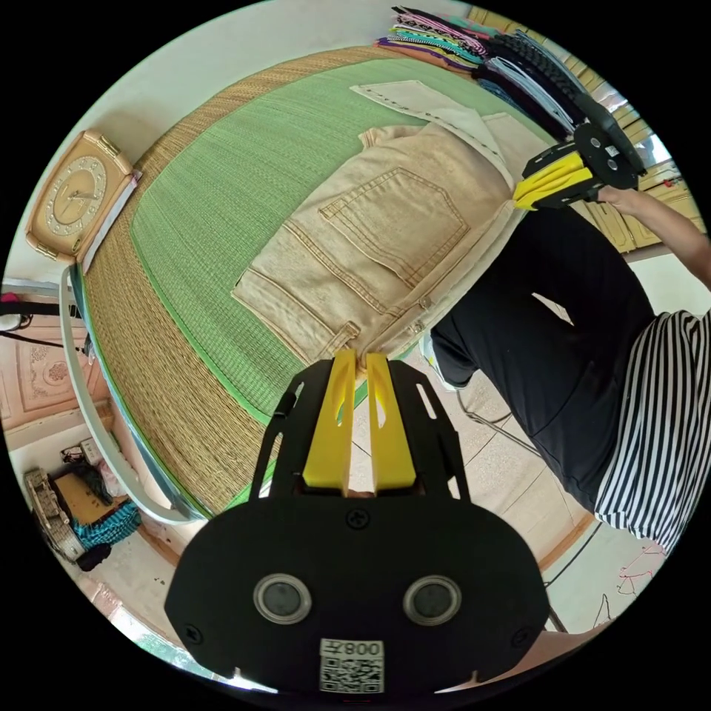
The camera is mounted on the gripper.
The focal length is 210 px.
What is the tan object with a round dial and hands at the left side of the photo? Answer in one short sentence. It is a clock.
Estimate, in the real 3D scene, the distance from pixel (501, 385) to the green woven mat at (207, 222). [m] ~0.656 m
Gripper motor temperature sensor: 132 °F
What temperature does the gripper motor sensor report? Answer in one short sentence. The gripper motor sensor reports 132 °F.
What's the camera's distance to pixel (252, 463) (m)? Depth: 0.325 m.
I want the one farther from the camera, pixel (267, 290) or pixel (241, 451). Looks like pixel (241, 451).
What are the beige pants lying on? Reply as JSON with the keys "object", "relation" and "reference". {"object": "beige pants", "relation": "on", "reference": "green woven mat"}
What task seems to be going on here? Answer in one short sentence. A person seems to be folding a piece of clothing using two hand-held grippers.
